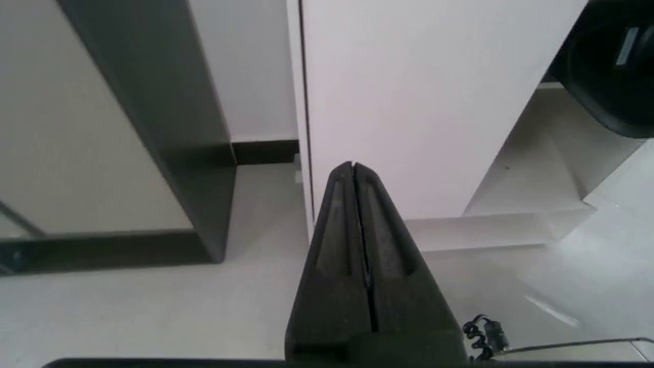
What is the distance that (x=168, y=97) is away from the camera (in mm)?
424

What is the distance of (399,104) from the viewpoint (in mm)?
356

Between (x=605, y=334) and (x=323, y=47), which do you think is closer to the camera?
(x=323, y=47)

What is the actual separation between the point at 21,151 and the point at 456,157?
510 mm

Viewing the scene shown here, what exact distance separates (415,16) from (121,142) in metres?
0.333

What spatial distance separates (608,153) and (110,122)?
66.2 cm

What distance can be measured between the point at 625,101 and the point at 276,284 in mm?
561

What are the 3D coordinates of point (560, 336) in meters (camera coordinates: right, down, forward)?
(0.392, 0.249, 0.555)

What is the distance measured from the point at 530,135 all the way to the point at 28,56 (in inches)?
28.48

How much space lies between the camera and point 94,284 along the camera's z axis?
23.53 inches

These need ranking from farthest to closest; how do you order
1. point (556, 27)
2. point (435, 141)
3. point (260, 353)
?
1. point (260, 353)
2. point (435, 141)
3. point (556, 27)

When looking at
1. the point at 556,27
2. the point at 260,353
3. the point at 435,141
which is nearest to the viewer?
the point at 556,27

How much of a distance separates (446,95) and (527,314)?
17.60 inches

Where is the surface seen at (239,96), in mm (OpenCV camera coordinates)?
(-165, -174, 633)

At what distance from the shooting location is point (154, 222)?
1.618ft

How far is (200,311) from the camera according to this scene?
0.575 m

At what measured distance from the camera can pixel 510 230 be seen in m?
0.632

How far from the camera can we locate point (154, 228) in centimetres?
50.8

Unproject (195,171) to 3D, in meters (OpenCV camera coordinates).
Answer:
(-0.199, -0.026, 0.507)

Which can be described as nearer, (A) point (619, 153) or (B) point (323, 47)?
(B) point (323, 47)

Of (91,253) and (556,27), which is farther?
(91,253)

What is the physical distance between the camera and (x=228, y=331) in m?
0.556

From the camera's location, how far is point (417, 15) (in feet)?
0.925
